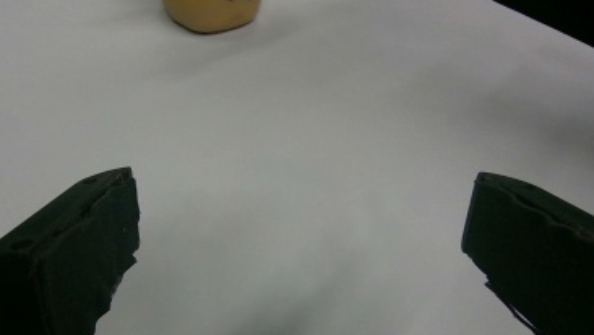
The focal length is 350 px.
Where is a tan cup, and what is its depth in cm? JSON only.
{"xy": [211, 2], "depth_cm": 26.0}
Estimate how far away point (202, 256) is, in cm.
16.2
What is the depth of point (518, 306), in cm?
6.4
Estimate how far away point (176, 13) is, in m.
0.27
